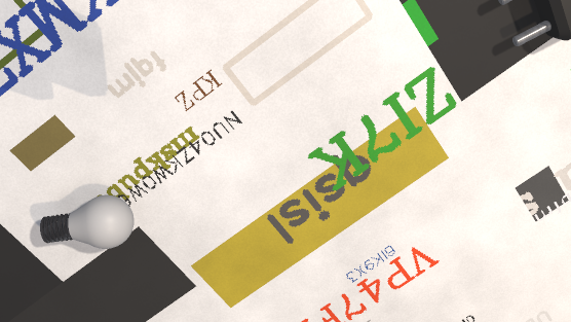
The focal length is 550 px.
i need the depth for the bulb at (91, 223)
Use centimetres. The camera is 22.7 centimetres from the bulb at (91, 223).
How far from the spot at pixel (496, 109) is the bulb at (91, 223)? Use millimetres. That's roughly 185 millimetres.
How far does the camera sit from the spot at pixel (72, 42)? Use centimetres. The depth is 22.3 centimetres.
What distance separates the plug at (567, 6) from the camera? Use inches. Close to 8.5 inches.
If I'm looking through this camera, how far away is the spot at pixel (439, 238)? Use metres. Depth: 0.269 metres.
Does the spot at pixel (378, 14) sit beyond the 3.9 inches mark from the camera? Yep
